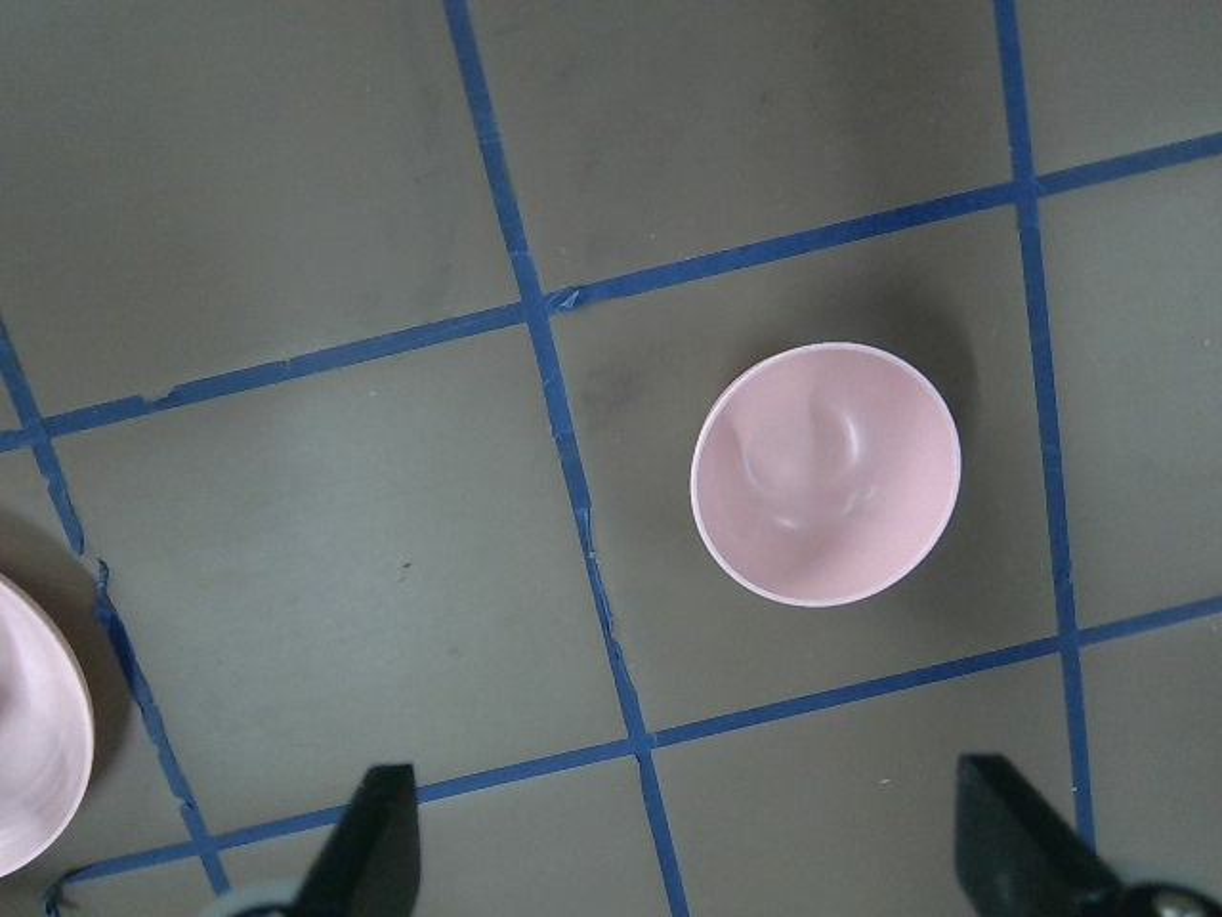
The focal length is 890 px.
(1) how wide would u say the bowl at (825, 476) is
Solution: About 11.8 centimetres
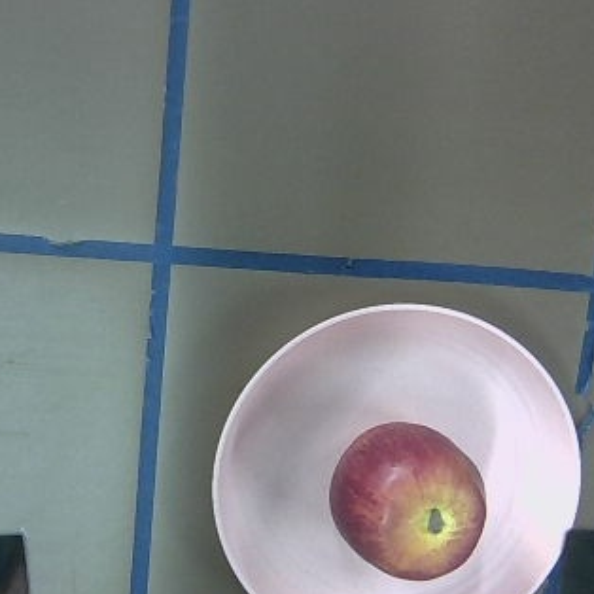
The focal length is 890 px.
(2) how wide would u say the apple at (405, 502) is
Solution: About 7.8 centimetres
